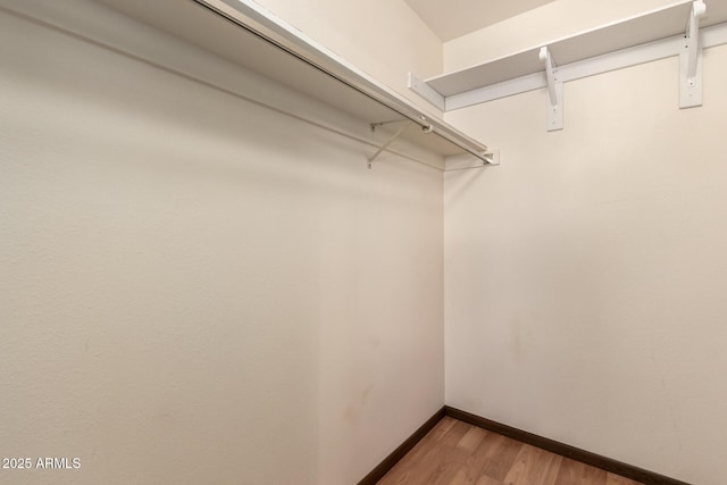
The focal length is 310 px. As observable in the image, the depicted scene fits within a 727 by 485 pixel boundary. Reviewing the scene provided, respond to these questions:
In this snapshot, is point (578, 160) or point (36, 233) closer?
point (36, 233)

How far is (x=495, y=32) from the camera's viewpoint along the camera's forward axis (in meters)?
2.01

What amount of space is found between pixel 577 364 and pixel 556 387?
19 cm

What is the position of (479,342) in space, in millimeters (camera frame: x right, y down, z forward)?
(763, 655, 2053)

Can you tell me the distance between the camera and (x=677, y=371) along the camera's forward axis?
1.49m

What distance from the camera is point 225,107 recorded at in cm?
101

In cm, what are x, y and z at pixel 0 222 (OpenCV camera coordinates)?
(-74, -4, 64)

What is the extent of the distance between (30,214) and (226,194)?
0.44 metres

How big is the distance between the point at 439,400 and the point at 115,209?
2.10 metres

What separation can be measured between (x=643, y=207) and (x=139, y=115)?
212 cm

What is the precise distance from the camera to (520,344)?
191 centimetres

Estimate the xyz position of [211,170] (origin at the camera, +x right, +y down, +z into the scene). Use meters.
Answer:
(-0.47, -0.22, 0.97)

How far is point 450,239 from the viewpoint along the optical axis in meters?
2.18

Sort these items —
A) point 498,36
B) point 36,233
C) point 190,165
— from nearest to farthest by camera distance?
point 36,233 → point 190,165 → point 498,36

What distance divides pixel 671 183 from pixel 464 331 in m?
1.34

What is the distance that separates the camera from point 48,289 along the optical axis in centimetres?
69

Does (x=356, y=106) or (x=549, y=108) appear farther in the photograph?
(x=549, y=108)

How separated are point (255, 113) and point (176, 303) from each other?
0.67 meters

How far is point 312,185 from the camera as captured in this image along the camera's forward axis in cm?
128

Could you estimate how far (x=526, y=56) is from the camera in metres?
1.65

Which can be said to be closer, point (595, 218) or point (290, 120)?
point (290, 120)

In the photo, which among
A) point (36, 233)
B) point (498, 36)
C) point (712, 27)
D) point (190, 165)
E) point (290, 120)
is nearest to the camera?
point (36, 233)

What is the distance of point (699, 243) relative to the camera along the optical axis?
1.44 metres
